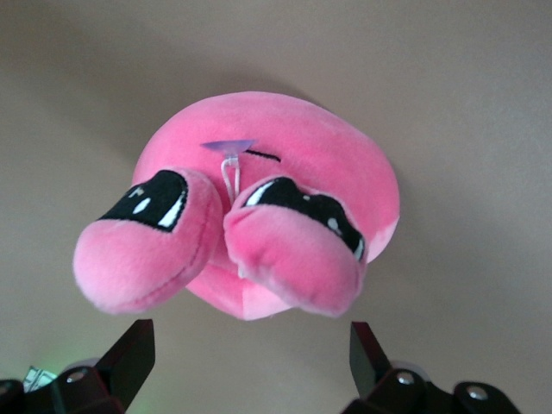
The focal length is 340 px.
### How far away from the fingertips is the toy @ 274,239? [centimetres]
7.3 cm

